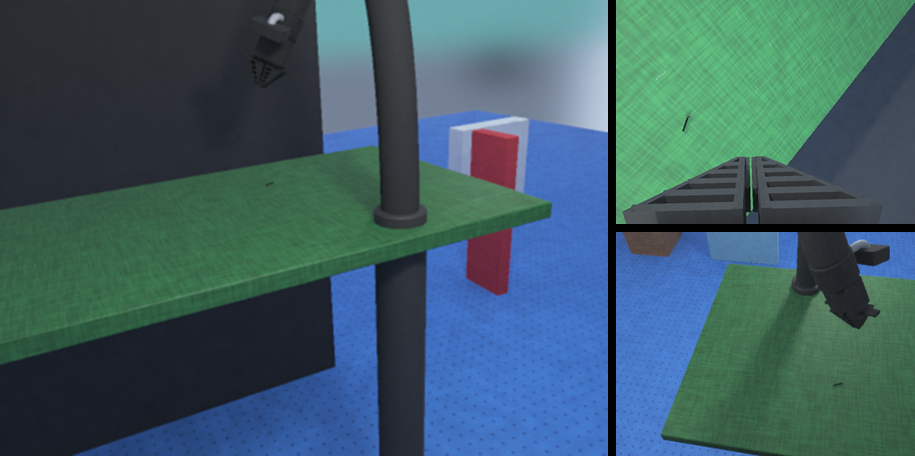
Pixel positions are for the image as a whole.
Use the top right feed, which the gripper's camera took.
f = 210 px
Give the 3D distance separating the bolt near (686, 122) and the spot at pixel (909, 155). Measure in cm. Round it. Don't use digits.
sixty-one centimetres
The spot at pixel (911, 70) or the bolt near (686, 122), which one's closer?
the bolt near (686, 122)
Let me know the depth of the spot at pixel (717, 150). Measure in cm. Round it. Don't use digits.
thirty-one centimetres
